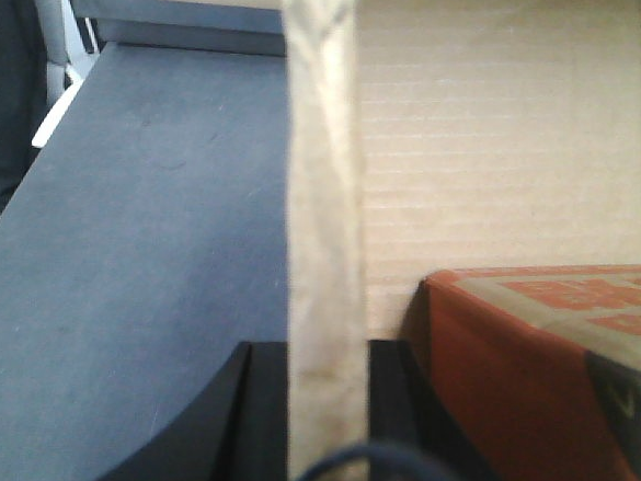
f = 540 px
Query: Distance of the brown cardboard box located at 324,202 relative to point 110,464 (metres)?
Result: About 0.449 m
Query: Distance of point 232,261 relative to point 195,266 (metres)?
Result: About 0.042 m
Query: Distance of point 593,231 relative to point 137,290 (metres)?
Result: About 0.455 m
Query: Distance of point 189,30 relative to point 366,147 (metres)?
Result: About 0.709 m
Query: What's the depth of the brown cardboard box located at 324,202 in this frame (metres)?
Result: About 0.073 m
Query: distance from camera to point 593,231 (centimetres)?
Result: About 26.6 cm
